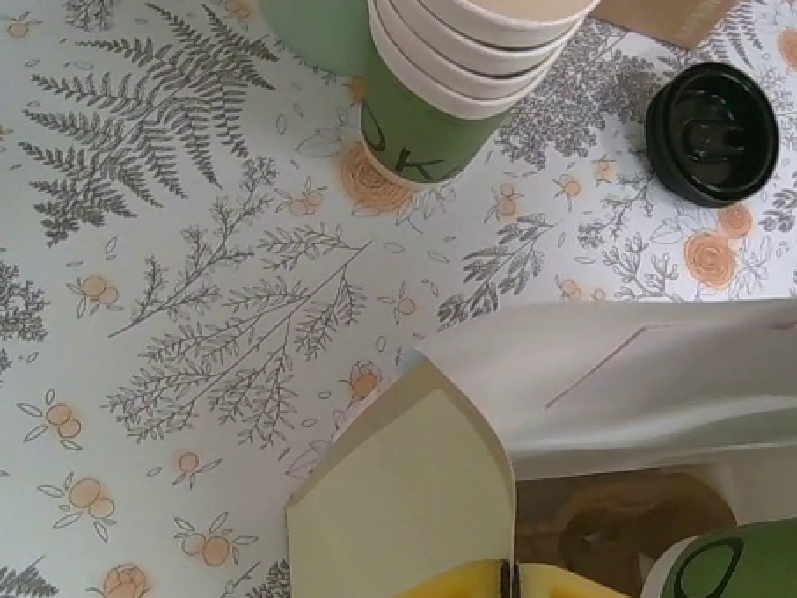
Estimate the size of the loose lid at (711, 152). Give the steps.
Physical size ~ 9.4 cm
Edge pixels: (711, 62), (711, 206)
Size in pixels = 206 - 62 = 144 px
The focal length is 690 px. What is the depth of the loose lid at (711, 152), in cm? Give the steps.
Depth = focal length * physical size / size in pixels = 690 * 9.4 / 144 = 45.0 cm
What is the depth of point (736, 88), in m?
0.44
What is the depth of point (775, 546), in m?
0.19
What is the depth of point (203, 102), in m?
0.36
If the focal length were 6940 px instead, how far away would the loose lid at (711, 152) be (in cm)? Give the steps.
Depth = focal length * physical size / size in pixels = 6940 * 9.4 / 144 = 453.0 cm
